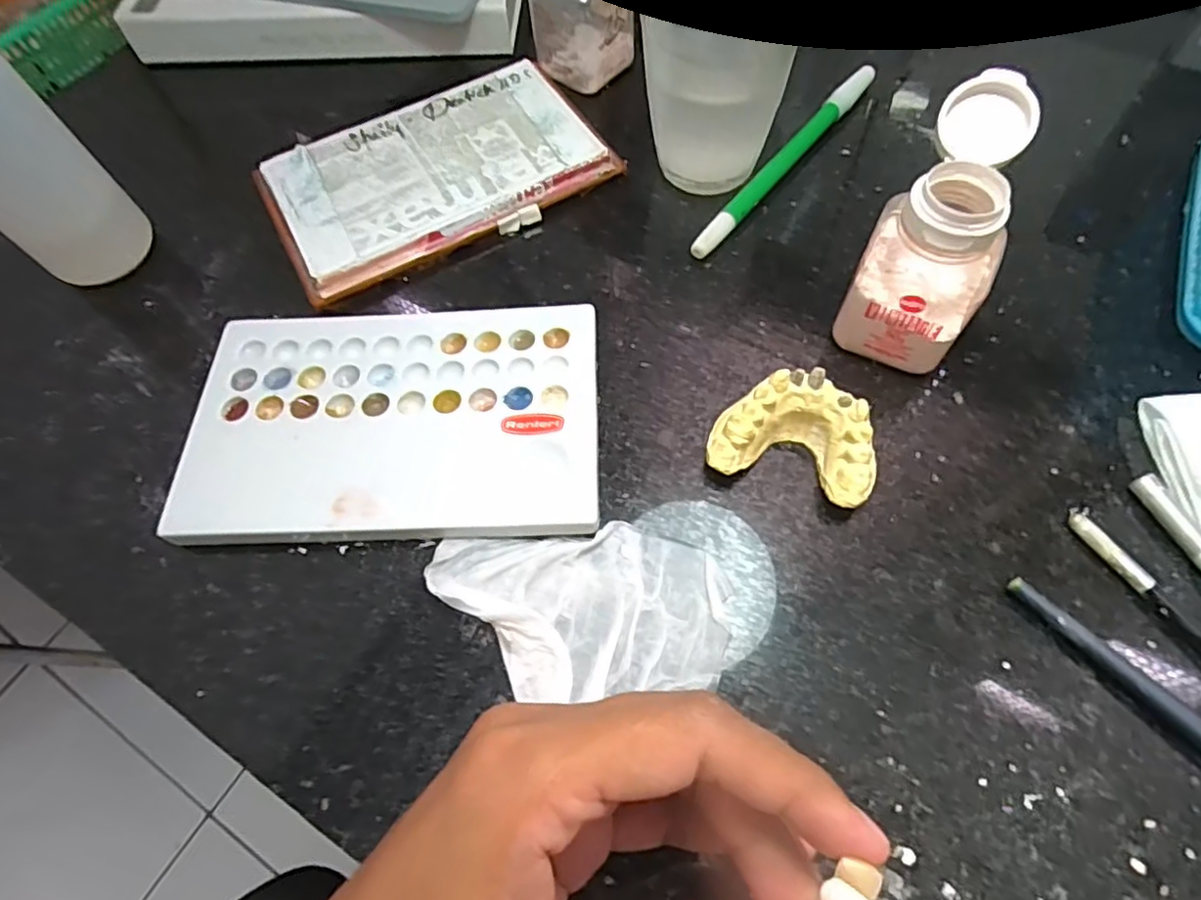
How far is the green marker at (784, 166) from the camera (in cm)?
29.4
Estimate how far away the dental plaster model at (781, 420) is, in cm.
22.3
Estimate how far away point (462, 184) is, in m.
0.291
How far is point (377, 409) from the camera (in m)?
0.236
